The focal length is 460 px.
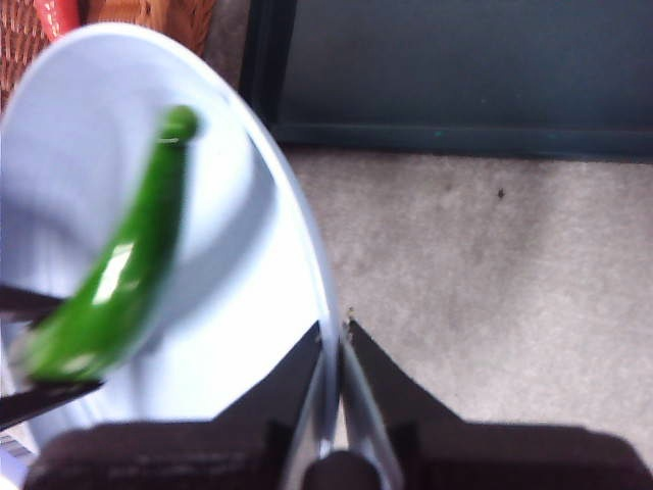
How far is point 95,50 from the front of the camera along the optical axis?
151mm

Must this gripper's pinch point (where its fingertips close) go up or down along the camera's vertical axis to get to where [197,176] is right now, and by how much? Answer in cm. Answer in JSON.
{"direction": "up", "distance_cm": 5.0}

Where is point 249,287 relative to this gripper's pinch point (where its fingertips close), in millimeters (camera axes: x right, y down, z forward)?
(-29, -11, 25)

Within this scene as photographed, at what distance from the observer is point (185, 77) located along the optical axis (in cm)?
14.7

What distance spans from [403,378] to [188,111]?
0.113 m

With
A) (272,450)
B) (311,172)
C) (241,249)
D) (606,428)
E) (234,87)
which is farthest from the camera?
(234,87)

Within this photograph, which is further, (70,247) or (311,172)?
(311,172)

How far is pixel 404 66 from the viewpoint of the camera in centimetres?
22.8

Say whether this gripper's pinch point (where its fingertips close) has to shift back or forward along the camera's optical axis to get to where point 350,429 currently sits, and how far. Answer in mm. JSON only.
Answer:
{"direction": "back", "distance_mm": 23}

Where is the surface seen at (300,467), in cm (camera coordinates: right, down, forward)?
(-0.6, 4.1, 8.4)

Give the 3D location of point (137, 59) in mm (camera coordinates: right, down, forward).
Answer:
(-64, -60, 150)

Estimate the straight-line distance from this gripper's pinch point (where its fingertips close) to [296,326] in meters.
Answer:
0.016

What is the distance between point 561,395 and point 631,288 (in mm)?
51

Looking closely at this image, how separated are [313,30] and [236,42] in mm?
61

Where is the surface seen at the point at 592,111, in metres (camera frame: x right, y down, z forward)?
(0.103, -0.053, 0.184)

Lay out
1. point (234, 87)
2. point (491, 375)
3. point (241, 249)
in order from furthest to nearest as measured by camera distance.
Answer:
point (234, 87), point (491, 375), point (241, 249)

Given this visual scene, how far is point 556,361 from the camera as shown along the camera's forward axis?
0.627 feet

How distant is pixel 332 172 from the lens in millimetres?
251

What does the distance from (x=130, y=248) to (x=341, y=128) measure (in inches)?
4.93

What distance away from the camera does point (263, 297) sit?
15.5 cm

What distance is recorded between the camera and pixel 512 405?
0.199m

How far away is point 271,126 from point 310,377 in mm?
198

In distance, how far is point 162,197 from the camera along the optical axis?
0.164 metres

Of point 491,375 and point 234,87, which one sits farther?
point 234,87

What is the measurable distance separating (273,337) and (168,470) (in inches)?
3.88

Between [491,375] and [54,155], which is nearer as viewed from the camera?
[54,155]

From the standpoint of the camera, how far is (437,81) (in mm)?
218
